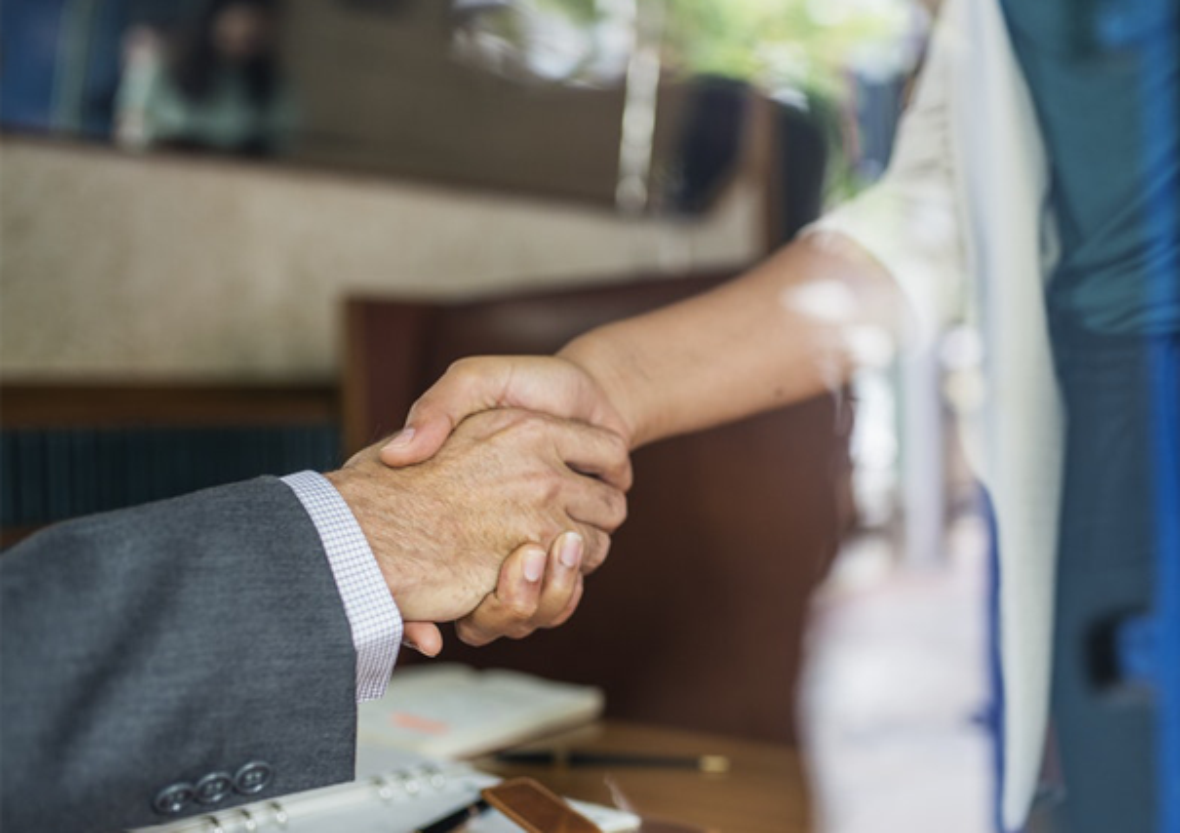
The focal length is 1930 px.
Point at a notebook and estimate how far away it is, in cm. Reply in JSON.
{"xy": [471, 711], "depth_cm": 117.6}
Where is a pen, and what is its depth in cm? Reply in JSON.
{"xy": [615, 759], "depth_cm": 107.6}
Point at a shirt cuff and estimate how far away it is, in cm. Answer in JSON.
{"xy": [354, 582], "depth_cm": 81.9}
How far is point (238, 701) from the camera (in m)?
0.79
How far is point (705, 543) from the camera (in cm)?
123.0
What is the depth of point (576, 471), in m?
0.93
